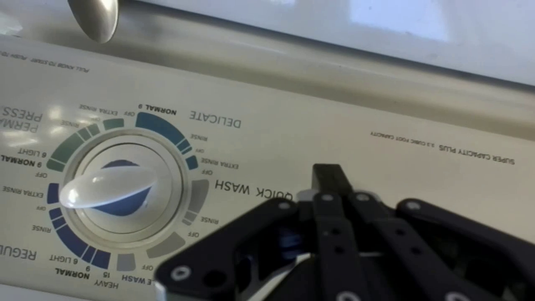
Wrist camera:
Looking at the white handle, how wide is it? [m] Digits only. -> 0.018
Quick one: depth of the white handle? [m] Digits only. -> 0.150
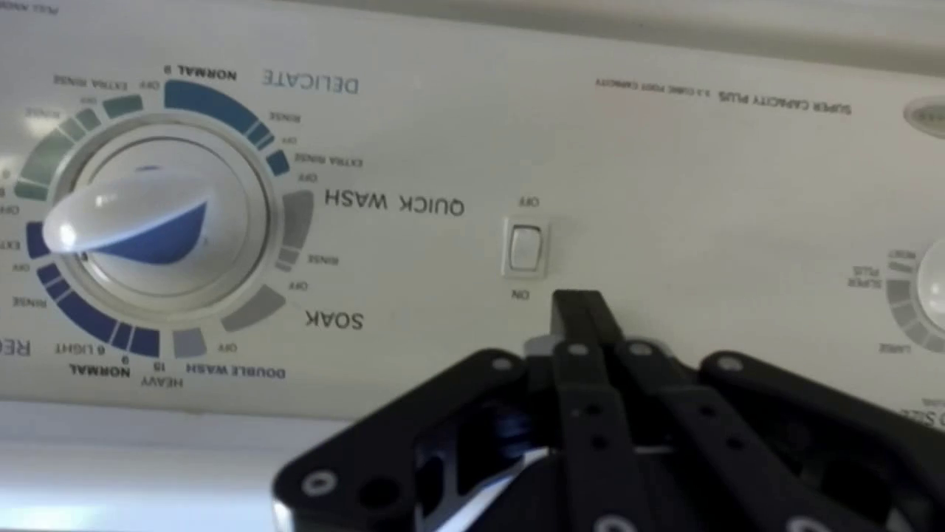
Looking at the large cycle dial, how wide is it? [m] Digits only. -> 0.065
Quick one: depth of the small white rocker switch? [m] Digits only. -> 0.187
